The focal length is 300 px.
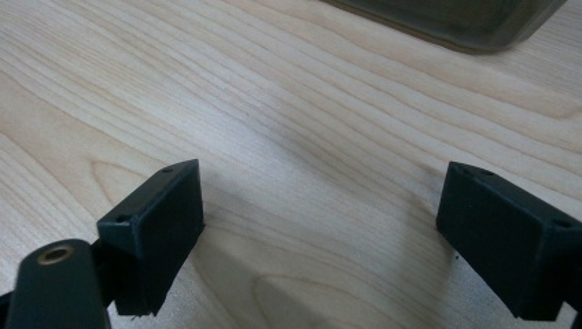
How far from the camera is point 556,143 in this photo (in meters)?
0.12

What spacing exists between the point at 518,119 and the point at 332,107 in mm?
75

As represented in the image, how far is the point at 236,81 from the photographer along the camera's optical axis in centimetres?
13.1

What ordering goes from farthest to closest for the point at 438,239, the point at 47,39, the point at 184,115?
the point at 47,39 → the point at 184,115 → the point at 438,239

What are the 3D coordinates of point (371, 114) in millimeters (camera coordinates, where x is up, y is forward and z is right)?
(20, 122, 33)

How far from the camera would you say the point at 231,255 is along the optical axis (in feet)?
0.32

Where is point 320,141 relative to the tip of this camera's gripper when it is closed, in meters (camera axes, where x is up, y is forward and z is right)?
(0.015, 0.004, 0.003)

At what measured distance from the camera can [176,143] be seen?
116mm

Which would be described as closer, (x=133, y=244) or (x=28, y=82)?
(x=133, y=244)

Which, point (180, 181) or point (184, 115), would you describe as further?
point (184, 115)

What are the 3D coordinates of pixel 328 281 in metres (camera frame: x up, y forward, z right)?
(-0.037, 0.092, 0.012)

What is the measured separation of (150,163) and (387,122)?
0.09m

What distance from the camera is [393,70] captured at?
13.3 centimetres

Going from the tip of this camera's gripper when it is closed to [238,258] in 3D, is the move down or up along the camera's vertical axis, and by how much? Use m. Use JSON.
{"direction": "down", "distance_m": 0.024}

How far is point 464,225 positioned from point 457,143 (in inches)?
1.91

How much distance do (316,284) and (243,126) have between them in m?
0.07

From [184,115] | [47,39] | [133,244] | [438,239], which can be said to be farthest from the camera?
[47,39]

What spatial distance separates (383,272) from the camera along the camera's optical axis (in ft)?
0.31

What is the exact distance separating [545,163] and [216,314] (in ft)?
0.42

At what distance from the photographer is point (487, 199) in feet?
0.23

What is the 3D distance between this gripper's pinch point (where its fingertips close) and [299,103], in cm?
3.5

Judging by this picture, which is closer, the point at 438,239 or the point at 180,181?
the point at 180,181

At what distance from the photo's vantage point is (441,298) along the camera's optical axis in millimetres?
90

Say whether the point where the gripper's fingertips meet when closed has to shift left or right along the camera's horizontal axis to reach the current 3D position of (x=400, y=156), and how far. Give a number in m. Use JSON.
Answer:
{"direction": "right", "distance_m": 0.033}

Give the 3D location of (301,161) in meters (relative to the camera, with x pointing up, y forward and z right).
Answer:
(0.001, 0.112, 0.004)

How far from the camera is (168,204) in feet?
0.23

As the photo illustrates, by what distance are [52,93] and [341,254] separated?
0.14 m
